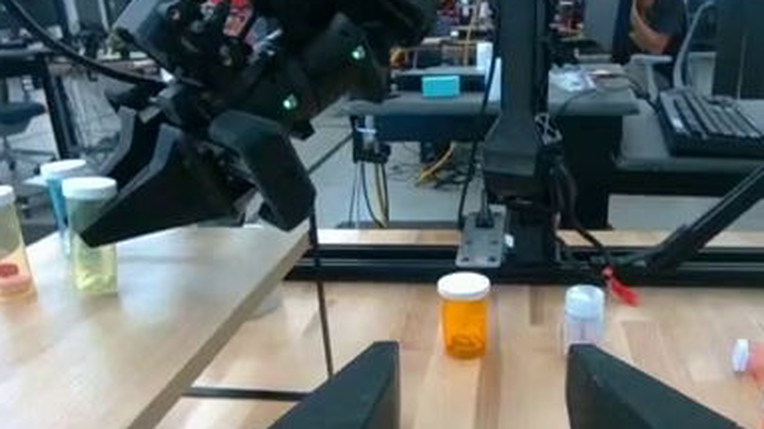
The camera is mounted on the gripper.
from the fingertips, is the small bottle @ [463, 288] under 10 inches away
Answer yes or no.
No.

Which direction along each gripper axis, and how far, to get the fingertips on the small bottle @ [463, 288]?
Right by 0.8 inches; down by 6.3 inches; forward by 16.4 inches.

